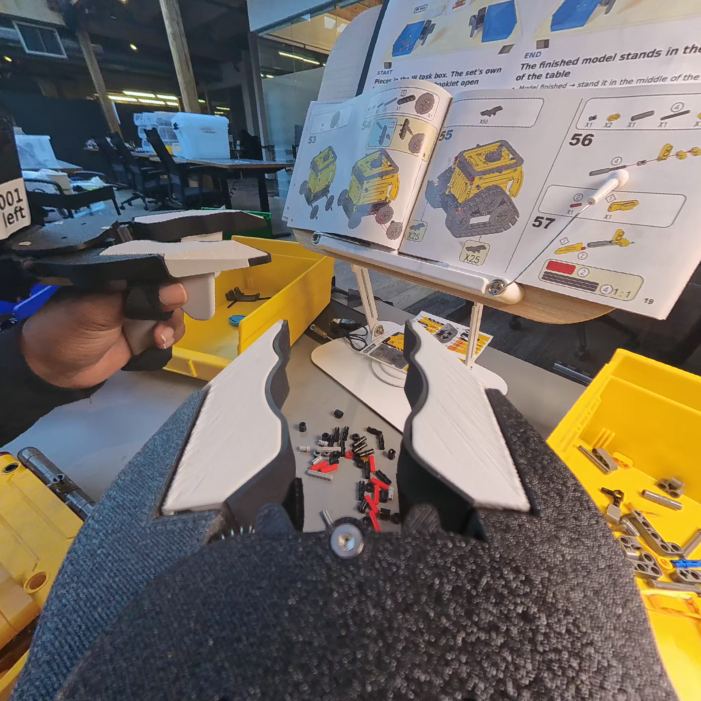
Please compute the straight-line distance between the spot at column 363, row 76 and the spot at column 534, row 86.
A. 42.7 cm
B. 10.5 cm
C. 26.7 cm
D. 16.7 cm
D.
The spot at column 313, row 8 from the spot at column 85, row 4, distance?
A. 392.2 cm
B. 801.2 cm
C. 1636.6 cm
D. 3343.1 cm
A.
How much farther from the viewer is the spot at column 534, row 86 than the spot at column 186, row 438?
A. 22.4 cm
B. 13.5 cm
B.
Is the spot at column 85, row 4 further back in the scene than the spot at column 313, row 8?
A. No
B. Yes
B.
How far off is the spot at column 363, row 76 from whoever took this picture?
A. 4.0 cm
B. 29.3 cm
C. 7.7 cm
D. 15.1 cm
B.
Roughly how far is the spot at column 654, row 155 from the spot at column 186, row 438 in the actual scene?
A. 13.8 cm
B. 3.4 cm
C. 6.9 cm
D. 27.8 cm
D.
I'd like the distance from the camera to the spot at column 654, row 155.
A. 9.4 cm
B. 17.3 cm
B.
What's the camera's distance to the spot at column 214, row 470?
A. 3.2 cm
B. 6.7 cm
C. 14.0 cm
B.
